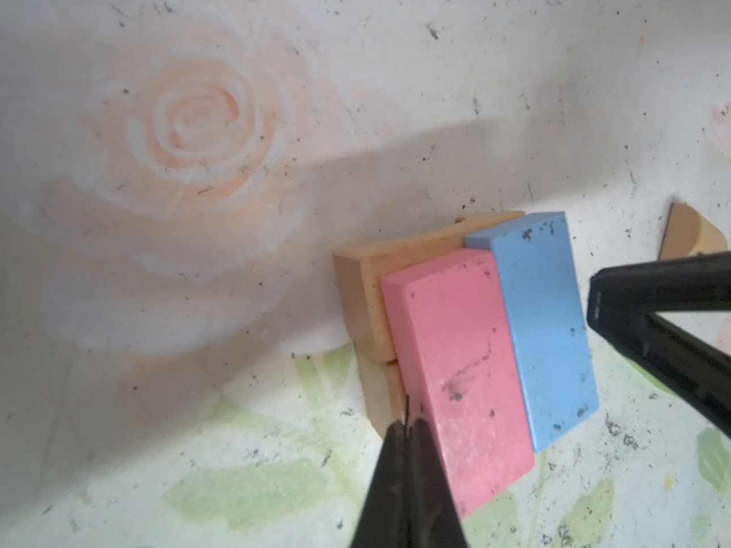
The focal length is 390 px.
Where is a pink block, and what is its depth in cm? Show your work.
Pixel: (444, 298)
Endpoints: (408, 395), (516, 371)
Span in the image = √((516 - 408)² + (395 - 371)²) = 111 px
Real span ≈ 3.0 cm
Depth = focal length · real span / span in the image = 390 · 3.0 / 111 = 10.5 cm
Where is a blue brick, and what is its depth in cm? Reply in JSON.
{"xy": [528, 243], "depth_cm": 10.8}
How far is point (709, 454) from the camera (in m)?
0.23
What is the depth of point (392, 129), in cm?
13.8
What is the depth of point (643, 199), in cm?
20.1
